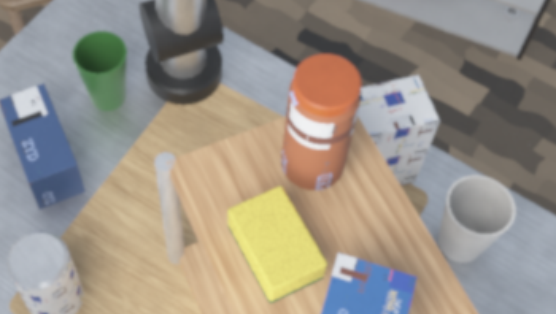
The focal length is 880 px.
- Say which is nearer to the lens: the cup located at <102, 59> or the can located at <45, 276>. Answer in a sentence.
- It looks like the can is nearer.
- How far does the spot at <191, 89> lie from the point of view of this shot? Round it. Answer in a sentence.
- The spot at <191, 89> sits about 114 cm away.
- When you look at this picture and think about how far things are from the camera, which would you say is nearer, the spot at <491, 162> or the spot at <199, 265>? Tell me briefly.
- Looks like the spot at <199, 265>.
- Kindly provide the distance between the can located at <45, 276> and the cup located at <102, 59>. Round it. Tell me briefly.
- Roughly 34 cm.
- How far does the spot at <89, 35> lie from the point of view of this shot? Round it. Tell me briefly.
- Roughly 109 cm from the viewpoint.
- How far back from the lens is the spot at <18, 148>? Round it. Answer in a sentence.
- I'd say 104 cm.
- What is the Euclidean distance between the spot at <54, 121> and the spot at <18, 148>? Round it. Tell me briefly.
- approx 6 cm
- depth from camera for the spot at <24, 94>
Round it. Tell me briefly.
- Close to 108 cm.
